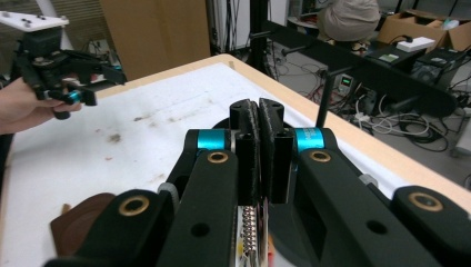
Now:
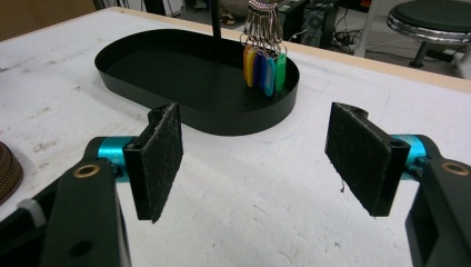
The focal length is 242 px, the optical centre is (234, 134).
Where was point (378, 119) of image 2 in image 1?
out of view
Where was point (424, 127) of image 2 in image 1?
out of view
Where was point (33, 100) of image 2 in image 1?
[154, 162]
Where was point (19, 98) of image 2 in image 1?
[145, 155]
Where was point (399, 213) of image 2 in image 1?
out of view
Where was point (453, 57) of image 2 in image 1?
out of view
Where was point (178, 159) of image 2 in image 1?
on the gripper
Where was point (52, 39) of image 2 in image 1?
[174, 90]
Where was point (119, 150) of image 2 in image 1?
on the gripper
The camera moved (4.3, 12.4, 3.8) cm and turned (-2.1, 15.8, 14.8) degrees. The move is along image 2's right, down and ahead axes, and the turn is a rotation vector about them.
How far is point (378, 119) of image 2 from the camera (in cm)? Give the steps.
Same point in image 1: out of view, so can't triangulate
Depth by eye ≈ 25.8 cm
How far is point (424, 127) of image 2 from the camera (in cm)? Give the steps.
Same point in image 1: out of view, so can't triangulate
Depth by eye ≈ 24.5 cm
